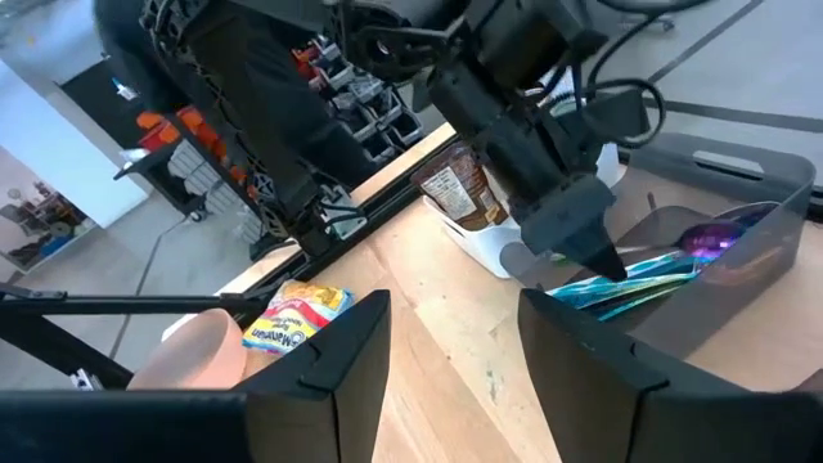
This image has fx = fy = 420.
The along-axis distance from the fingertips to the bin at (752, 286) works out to 0.174 m.
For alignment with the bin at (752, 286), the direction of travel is right.
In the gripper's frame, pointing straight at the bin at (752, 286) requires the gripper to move down.
